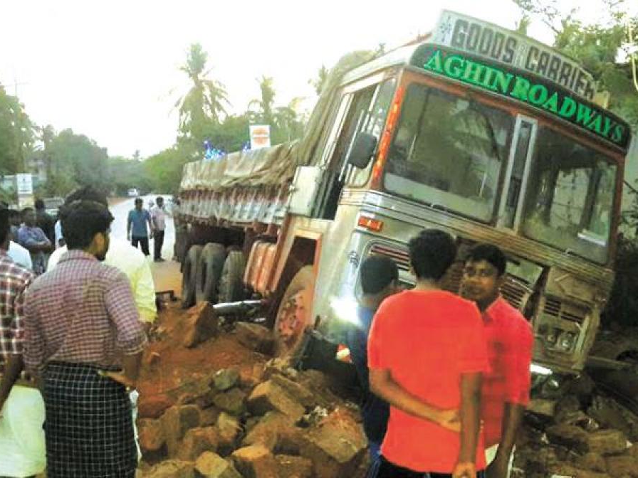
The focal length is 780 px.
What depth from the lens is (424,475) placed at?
257 centimetres

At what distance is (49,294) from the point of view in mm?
2888

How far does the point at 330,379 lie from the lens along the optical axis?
568cm

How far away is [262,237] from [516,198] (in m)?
3.54

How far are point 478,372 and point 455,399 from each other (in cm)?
12

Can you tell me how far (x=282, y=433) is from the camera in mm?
4632

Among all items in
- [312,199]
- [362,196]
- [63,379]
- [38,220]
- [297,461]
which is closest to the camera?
[63,379]

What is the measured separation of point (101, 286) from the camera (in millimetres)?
2875

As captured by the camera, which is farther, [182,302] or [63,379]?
[182,302]

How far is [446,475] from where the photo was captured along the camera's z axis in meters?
2.54

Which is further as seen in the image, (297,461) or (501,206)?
(501,206)

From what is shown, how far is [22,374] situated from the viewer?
10.3 ft

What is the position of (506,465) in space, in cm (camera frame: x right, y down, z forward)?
(73, 88, 300)

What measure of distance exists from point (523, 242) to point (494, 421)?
2.86 meters

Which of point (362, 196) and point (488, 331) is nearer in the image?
point (488, 331)

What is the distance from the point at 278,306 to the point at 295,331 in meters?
0.87

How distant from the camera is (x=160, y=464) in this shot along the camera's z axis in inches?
178

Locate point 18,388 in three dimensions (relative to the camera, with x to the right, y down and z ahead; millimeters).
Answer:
(-1199, 599, 3149)

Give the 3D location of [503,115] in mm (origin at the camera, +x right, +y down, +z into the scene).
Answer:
(1339, -895, 5620)

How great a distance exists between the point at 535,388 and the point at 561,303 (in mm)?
776

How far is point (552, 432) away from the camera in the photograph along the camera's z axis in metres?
5.68

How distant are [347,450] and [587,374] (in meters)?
3.72

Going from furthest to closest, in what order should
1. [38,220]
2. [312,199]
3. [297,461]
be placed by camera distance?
[38,220], [312,199], [297,461]
